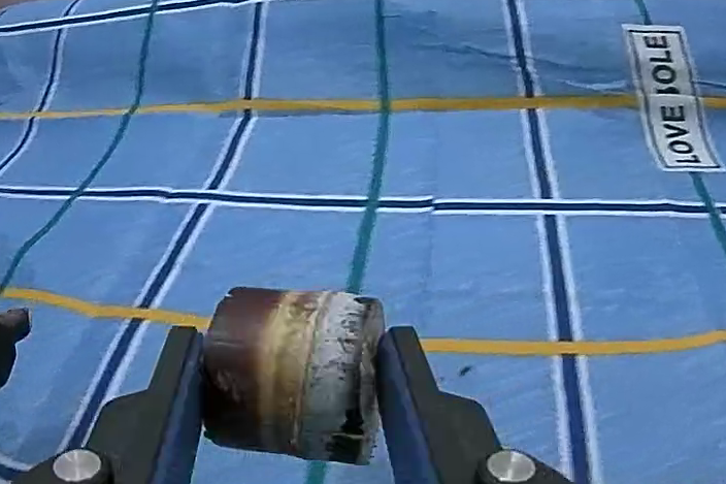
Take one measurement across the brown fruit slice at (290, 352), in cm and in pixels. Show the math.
Real span: about 3.1 cm
Edge pixels: (286, 455), (293, 290)
Span in the image = sqrt((293 - 286)^2 + (455 - 290)^2) = 165 px
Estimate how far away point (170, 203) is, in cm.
30.0
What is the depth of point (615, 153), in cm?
27.6
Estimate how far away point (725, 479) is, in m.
0.131
